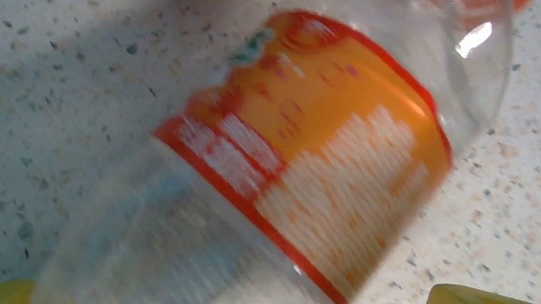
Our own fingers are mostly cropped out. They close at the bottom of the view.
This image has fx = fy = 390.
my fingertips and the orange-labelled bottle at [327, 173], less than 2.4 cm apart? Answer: nope
